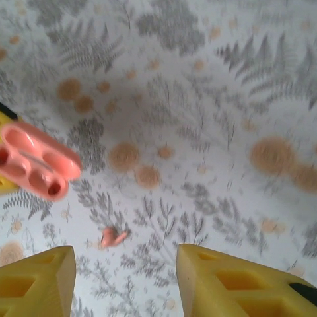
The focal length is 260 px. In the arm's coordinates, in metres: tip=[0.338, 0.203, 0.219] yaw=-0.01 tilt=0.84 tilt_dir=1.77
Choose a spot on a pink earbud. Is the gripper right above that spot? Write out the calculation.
Pink earbud: pixel (113, 236)
Where the gripper would land: (169, 258)
Error right in the picture ≈ -0.062 m
Error up in the picture ≈ 0.025 m
Picture right, in the arm's axes = (cos(yaw), sin(yaw)) = (cos(-0.01), sin(-0.01)) = (1.000, -0.010)
Picture up, in the arm's axes = (-sin(yaw), cos(yaw)) = (0.010, 1.000)
Move = error right × picture right + error up × picture up = -0.062 × (1.000, -0.010) + 0.025 × (0.010, 1.000) = (-0.062, 0.026) m
Goal = tip + move = (0.338, 0.203) + (-0.062, 0.026) = (0.276, 0.229) m
Distance to move = √((-0.062)² + 0.026²) = 0.067 m
Lined up (within 0.02 m)? 0.067 ≥ 0.02, so no
